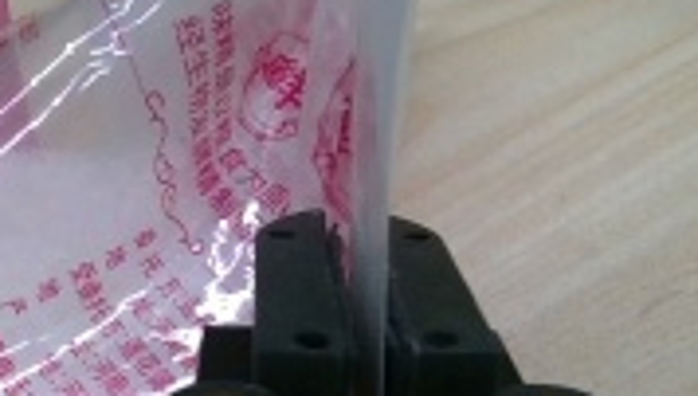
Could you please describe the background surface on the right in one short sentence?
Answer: It is a pale, light-brown surface with a wood-grain look.
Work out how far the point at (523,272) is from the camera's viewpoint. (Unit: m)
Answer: Its depth is about 0.153 m.
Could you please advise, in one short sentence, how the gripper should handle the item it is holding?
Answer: Please hold it gently but firmly by its edge, as thin plastic can tear or slip.
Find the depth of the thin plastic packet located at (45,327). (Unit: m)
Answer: Close to 0.138 m.
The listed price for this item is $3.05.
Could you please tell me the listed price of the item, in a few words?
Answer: It is $3.05.
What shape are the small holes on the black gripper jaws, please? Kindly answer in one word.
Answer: Round
